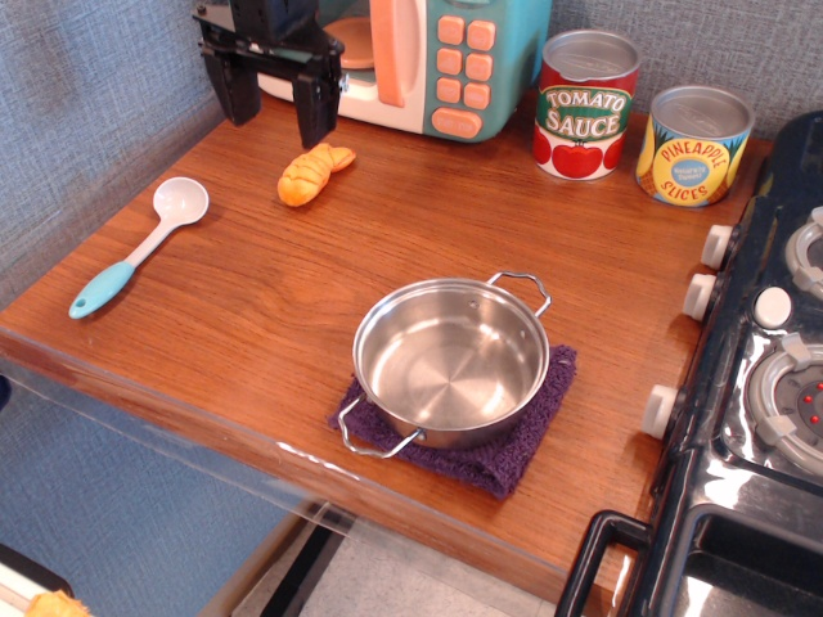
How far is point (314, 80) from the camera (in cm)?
43.2
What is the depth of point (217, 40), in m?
0.46
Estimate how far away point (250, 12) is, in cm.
42.2
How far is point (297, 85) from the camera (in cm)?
43.8
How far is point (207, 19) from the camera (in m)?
0.45
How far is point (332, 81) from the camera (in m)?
0.44
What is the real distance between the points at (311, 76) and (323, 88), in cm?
1.0
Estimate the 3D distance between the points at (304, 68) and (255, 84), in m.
0.06
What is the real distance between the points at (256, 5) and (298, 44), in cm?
2.9
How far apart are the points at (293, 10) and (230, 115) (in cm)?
8.3
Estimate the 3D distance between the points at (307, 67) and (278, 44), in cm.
2.0
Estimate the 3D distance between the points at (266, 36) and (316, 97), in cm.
4.1
